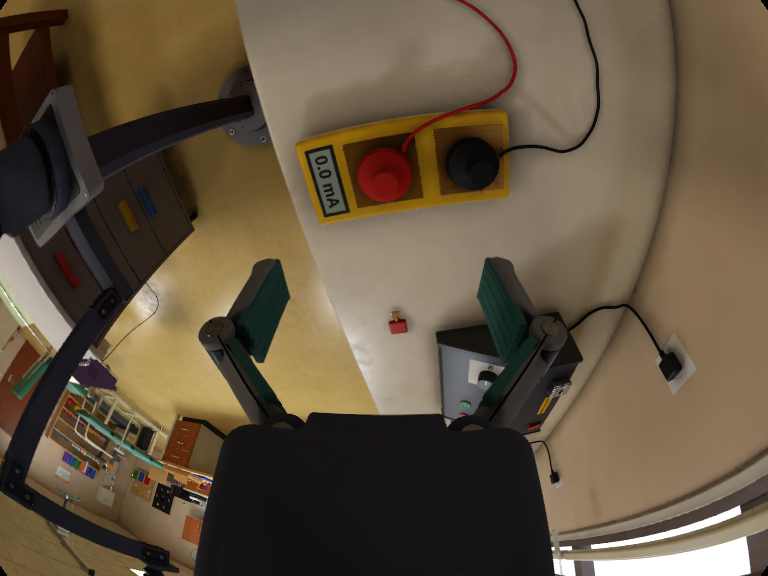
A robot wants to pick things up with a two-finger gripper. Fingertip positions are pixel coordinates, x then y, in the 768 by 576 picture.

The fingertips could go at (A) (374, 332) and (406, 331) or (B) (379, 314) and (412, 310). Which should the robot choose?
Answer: B

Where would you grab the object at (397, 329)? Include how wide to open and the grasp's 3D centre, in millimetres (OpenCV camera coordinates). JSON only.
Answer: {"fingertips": [[379, 318], [416, 329]], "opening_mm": 65, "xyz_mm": [23, 58, 454]}

